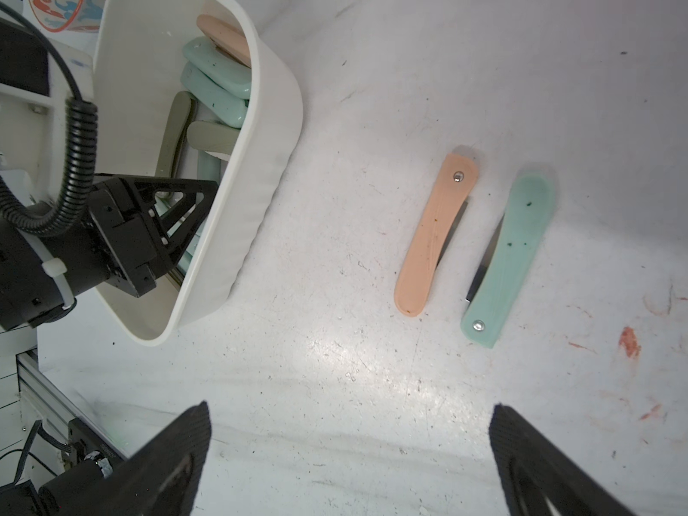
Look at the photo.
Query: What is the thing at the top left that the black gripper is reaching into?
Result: It is a white plastic bin with rounded corners.
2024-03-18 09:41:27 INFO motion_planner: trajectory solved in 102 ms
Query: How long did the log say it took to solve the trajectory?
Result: 102 ms
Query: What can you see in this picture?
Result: There are folding knives with colored handles, a white bin, and black robot parts with cables over a pale, marked surface.
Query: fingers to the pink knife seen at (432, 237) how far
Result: 11.8 centimeters
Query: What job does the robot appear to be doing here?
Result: Sorting folding knives with a bin
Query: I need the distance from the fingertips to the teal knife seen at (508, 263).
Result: 12.3 centimeters
